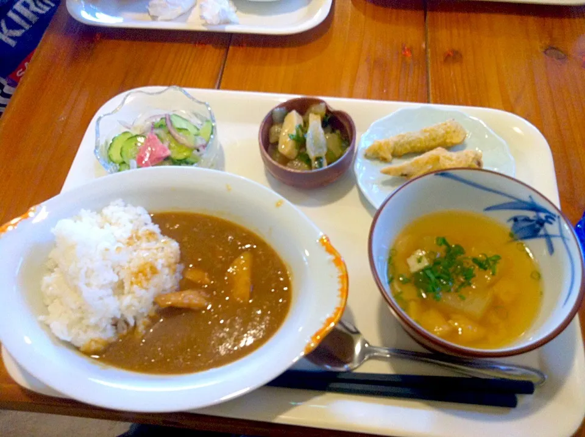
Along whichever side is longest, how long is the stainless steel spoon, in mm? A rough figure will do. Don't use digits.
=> one hundred seventy-five millimetres
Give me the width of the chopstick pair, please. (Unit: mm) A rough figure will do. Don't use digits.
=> sixteen millimetres
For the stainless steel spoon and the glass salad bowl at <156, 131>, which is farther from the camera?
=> the glass salad bowl
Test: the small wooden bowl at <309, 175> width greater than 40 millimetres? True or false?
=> true
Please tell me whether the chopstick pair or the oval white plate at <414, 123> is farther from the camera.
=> the oval white plate
